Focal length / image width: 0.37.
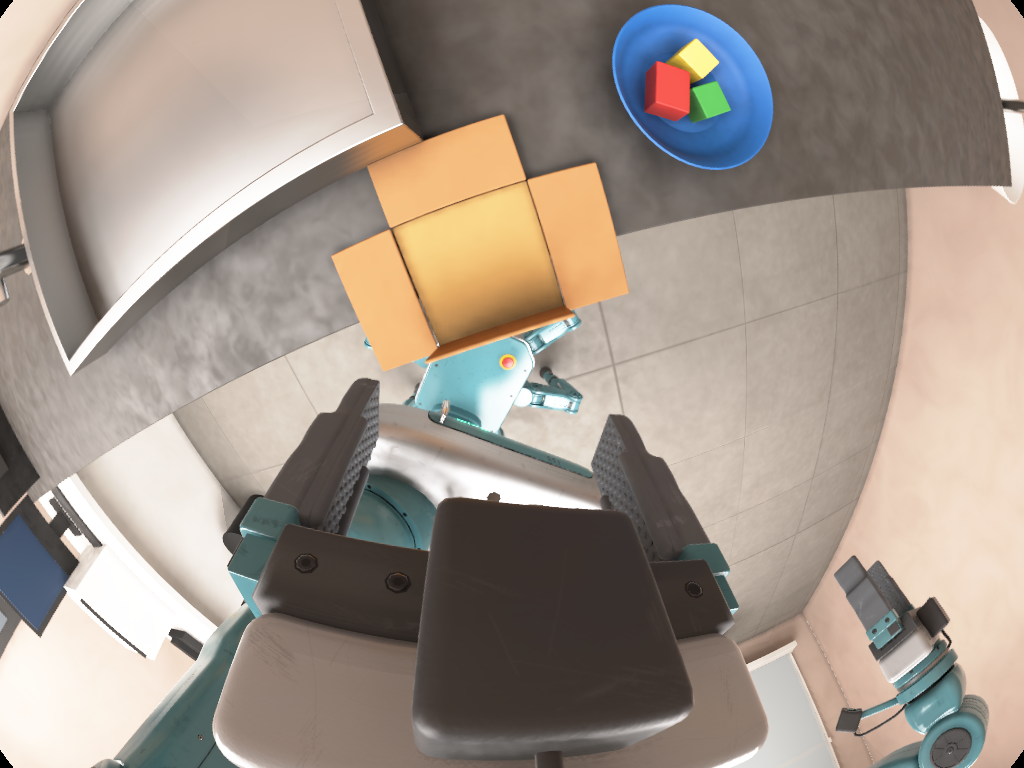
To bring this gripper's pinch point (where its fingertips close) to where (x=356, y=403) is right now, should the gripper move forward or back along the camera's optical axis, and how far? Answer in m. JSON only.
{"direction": "back", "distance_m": 0.031}

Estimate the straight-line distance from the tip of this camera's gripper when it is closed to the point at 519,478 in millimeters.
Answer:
331

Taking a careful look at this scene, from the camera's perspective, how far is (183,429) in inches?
57.06

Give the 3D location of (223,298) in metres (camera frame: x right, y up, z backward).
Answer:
(-0.350, 0.104, -0.359)

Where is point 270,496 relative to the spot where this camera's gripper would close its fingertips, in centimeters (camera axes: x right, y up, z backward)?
(-5.2, -1.1, 7.8)

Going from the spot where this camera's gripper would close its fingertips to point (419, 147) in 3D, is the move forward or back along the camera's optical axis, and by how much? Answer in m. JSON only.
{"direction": "forward", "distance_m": 0.144}

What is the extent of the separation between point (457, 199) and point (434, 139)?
0.065 m

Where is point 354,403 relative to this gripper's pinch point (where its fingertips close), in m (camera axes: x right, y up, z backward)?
(-0.047, 0.011, 0.032)

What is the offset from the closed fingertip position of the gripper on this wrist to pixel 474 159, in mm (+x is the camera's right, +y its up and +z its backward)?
(-27, 227, -153)

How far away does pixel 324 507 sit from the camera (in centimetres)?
8.4

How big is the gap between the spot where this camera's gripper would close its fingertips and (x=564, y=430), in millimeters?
1393

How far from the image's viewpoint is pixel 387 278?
358mm

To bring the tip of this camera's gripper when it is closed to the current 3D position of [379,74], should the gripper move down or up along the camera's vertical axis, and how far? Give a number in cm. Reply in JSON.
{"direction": "up", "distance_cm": 25.0}

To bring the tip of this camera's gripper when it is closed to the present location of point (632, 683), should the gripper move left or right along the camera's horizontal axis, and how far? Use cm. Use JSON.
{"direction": "right", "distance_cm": 2.1}

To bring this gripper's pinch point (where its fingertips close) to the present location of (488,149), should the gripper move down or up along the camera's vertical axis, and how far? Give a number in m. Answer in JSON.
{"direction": "up", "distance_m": 0.236}

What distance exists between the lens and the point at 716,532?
6.322 feet

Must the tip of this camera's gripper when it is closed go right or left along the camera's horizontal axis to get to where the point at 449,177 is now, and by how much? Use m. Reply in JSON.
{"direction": "left", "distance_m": 0.050}

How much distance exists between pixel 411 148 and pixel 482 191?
0.082m

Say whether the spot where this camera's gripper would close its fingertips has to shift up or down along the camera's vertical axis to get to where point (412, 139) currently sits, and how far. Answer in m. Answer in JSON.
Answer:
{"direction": "up", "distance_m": 0.234}

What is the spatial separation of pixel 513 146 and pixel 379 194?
13.5 cm
